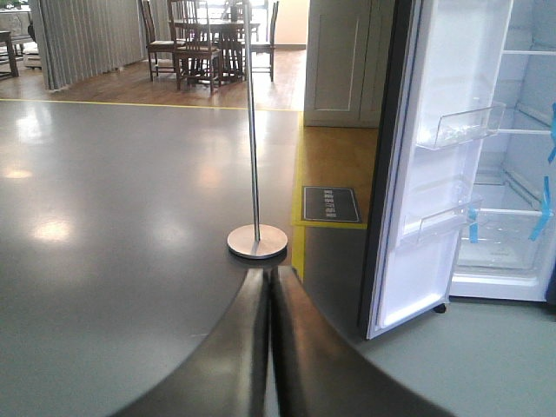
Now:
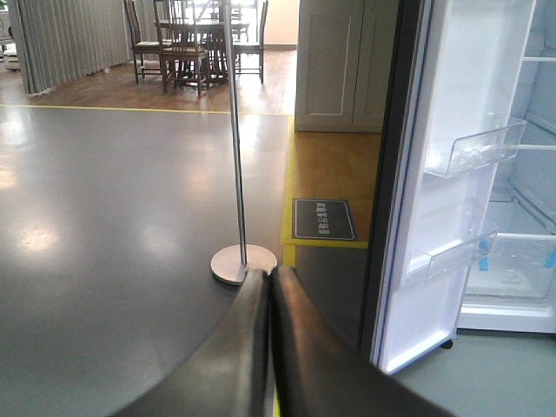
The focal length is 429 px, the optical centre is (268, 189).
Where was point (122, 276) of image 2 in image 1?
[147, 250]
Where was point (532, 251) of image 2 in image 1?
[518, 226]
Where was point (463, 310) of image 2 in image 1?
[455, 279]
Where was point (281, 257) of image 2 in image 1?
[291, 236]
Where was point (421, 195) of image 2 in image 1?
[414, 167]
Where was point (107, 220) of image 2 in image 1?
[130, 203]
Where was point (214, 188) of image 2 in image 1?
[227, 177]
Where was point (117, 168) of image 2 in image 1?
[137, 158]
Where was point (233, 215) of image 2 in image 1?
[246, 200]
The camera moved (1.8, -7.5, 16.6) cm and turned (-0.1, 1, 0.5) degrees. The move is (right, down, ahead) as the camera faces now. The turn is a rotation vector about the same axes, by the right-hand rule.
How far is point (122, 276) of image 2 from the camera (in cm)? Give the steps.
Same point in image 1: (147, 250)
Lens distortion: small
With the camera's turn undone = (147, 250) rotated by (0.1, -1, -0.5) degrees = (139, 251)
Shift in y = 251 - 276 = -25 px
Pixels from centre = 251 - 189 = 62 px
Depth = (focal length × move down - pixels from centre × move ahead) / shift = (429 × (-7.5) - 62 × 16.6) / (-25) = (-3217.5 - 1029.2) / (-25) = -4246.7 / (-25) = 169.9 cm
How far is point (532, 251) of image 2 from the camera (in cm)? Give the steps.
Same point in image 1: (518, 226)
Lens distortion: small
With the camera's turn undone = (518, 226) rotated by (0.1, -1, -0.5) degrees = (508, 223)
Shift in y = 223 - 251 = -28 px
Pixels from centre = 223 - 189 = 34 px
Depth = (focal length × move down - pixels from centre × move ahead) / shift = (429 × (-7.5) - 34 × 16.6) / (-28) = (-3217.5 - 564.4) / (-28) = -3781.9 / (-28) = 135.1 cm
